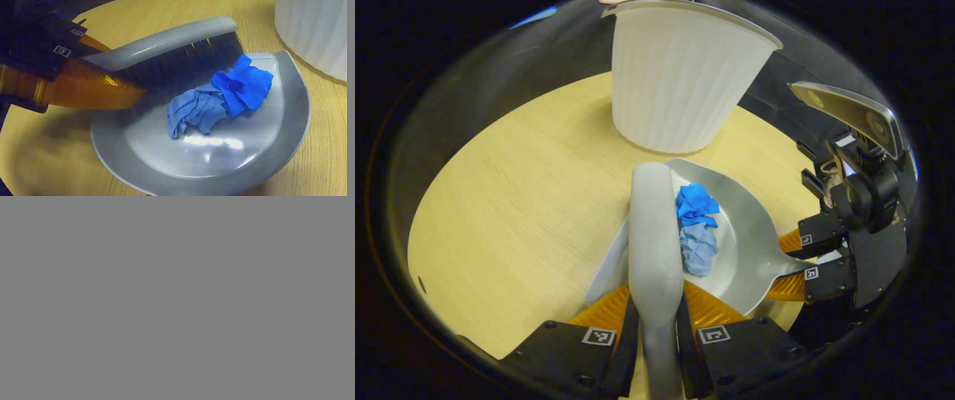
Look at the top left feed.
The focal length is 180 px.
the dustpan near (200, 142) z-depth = 153 mm.
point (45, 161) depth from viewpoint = 219 mm.
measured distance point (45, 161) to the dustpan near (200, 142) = 257 mm.
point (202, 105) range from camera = 163 mm.
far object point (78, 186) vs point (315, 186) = Point (78, 186).
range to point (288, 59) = 149 mm.
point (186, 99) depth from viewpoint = 167 mm.
